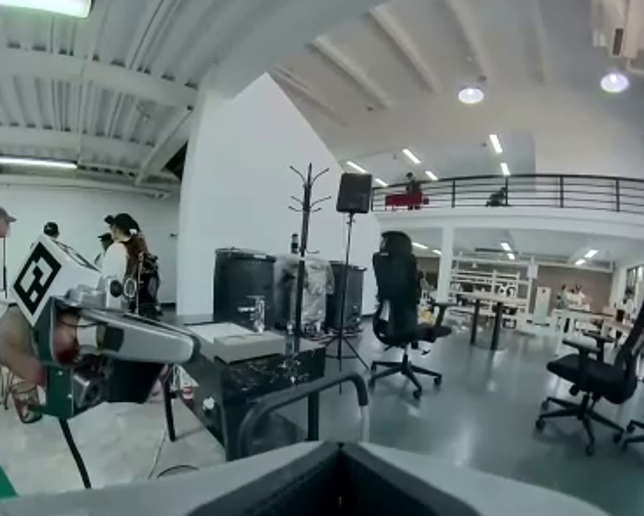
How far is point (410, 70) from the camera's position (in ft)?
17.785

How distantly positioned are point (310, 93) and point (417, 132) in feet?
9.500

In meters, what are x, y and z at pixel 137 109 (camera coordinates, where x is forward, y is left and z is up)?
(2.494, 1.987, 1.679)

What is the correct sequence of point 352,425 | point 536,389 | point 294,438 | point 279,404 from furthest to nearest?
point 536,389, point 352,425, point 294,438, point 279,404

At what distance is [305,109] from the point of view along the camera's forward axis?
23.261ft

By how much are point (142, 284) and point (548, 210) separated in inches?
264.19

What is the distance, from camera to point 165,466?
1138mm

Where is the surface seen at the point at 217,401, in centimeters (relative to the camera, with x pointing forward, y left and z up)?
(79.7, 37.0, -48.0)

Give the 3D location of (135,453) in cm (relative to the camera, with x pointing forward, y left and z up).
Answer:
(118.1, 120.0, -114.6)

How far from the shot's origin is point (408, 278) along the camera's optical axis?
5.668ft

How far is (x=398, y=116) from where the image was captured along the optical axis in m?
6.511

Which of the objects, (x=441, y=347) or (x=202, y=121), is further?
(x=441, y=347)

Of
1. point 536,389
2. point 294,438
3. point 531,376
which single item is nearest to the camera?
point 294,438

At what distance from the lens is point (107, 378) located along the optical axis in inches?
8.29

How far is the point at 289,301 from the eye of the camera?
116.25 inches

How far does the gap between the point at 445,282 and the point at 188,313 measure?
5.511 metres

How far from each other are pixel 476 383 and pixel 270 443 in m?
1.905

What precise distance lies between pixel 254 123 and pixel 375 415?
3071 mm

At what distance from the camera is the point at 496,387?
1.872 metres

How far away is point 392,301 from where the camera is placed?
6.051 ft

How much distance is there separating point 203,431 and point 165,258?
394.9cm
